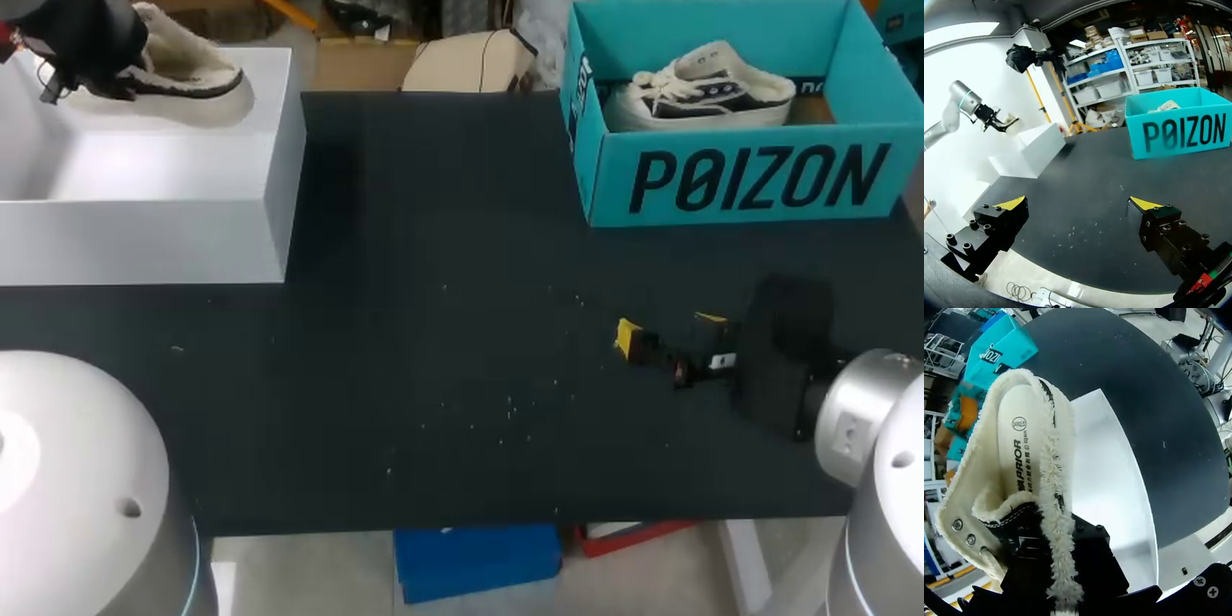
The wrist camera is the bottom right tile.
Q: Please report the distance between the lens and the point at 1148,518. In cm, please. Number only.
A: 28.0
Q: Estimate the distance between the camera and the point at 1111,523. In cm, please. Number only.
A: 30.7
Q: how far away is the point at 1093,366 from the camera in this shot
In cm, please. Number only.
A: 32.6
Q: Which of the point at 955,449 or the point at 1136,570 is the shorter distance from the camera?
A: point at 1136,570
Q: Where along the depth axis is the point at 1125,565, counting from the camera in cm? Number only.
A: 28.5
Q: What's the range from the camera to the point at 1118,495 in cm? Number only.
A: 30.5
